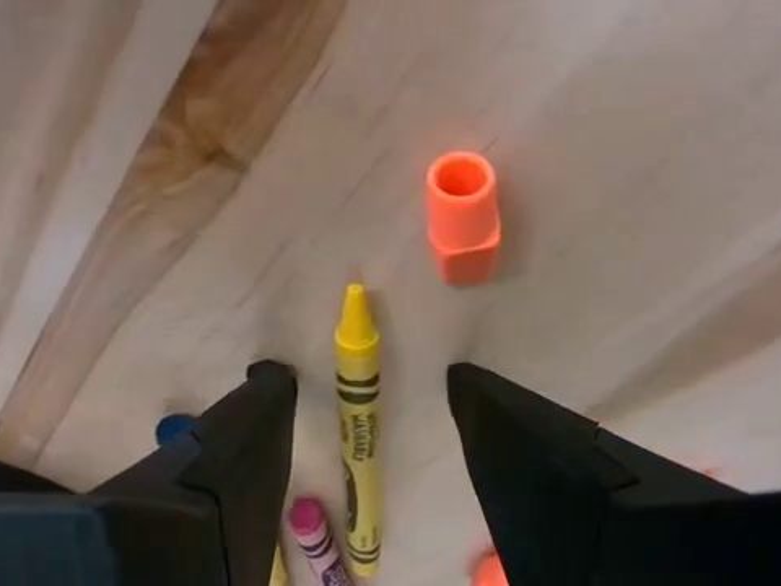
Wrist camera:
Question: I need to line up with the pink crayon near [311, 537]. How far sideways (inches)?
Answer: Left 0.6 in

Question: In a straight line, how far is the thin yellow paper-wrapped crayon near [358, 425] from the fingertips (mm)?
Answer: 13 mm

